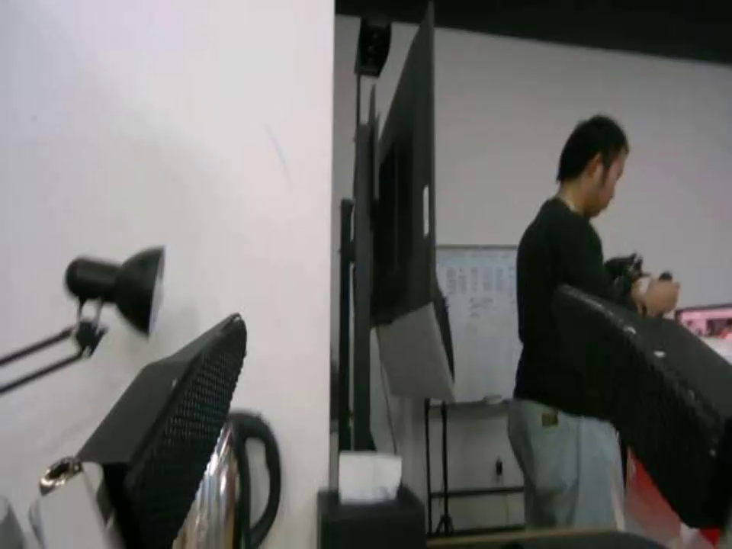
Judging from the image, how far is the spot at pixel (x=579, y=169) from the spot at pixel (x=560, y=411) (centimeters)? roughly 63.4 centimeters
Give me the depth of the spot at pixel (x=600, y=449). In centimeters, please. roughly 117.8 centimeters
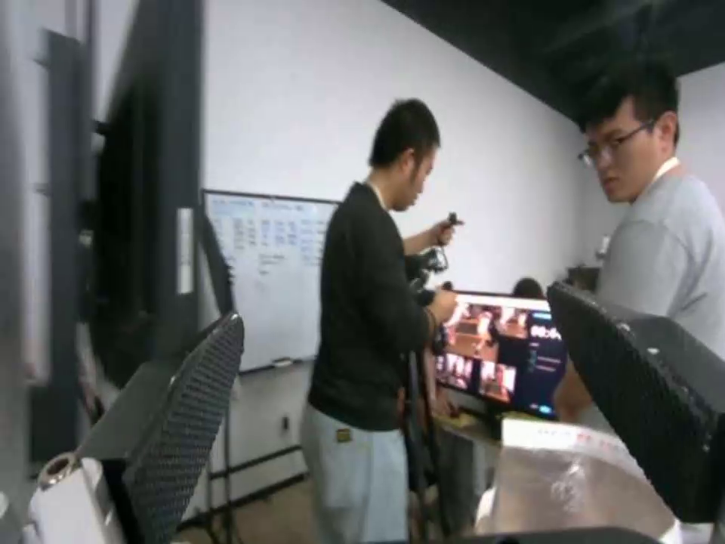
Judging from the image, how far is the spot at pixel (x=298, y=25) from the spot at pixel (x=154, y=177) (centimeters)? roughly 277.3 centimeters
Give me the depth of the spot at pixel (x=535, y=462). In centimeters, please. roughly 60.8 centimeters
